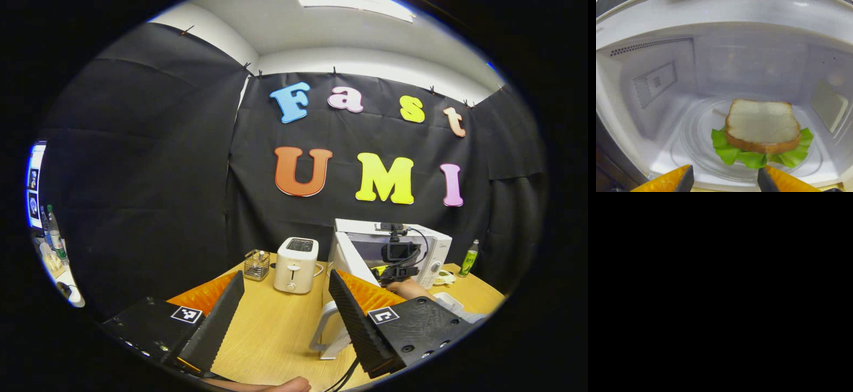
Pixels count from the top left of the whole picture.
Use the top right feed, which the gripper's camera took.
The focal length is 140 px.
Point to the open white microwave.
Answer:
(746, 2)

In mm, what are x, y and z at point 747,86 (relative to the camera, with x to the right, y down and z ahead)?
(55, -29, 339)

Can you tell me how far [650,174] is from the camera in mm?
144

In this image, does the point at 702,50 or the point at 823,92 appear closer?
the point at 823,92

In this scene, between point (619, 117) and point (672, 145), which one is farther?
point (672, 145)

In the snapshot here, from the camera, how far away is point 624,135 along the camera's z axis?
0.358 ft

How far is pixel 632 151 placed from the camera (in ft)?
0.39

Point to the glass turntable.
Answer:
(698,136)

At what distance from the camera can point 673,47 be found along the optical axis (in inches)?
8.65

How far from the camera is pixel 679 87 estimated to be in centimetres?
26.6

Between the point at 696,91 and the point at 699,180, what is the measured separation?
0.804 feet

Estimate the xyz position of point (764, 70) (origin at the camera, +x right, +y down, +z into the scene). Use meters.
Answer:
(0.094, -0.070, 0.311)

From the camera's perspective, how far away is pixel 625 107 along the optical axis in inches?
4.55

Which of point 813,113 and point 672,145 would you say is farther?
point 813,113

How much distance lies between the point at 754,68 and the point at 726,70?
6.5cm

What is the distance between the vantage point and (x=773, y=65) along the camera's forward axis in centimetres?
30.1

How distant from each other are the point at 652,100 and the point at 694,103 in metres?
0.14

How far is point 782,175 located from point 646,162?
164 mm

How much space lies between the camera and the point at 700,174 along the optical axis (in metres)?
0.15
